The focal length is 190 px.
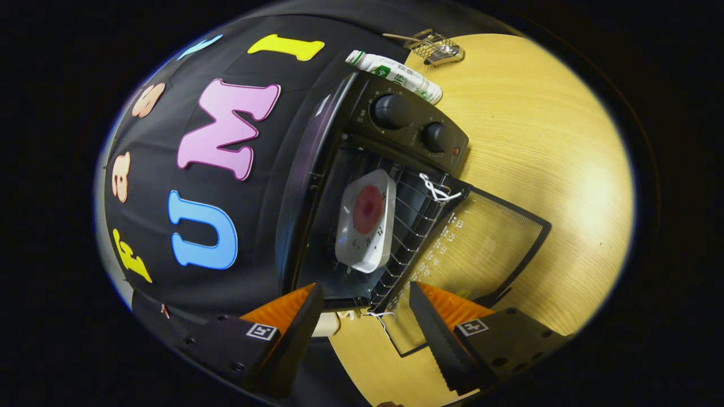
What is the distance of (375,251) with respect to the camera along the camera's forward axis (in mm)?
225

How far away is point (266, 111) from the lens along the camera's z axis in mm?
437

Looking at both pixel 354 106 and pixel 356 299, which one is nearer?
pixel 354 106

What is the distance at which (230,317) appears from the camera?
63 mm

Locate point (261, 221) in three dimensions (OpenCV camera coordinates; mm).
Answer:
(-353, 42, 551)

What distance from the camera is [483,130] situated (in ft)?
0.675

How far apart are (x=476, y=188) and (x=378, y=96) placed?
14.4 centimetres

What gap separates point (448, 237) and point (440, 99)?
299 millimetres

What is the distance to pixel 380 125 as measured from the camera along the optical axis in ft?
0.482

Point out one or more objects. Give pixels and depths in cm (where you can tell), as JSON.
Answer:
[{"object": "white square plate", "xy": [353, 249], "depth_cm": 27.2}, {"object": "food", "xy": [367, 209], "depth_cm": 26.4}, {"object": "wire rack", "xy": [413, 220]}]

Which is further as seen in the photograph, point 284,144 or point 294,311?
point 284,144

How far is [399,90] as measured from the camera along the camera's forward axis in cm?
13.7

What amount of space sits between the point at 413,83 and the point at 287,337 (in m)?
0.395

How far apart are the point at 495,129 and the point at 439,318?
265 mm

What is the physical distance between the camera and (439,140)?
168 mm

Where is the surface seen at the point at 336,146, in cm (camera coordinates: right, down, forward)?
(-2.5, -6.0, 14.2)

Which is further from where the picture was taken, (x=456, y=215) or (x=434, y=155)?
(x=456, y=215)

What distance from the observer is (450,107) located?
260 mm
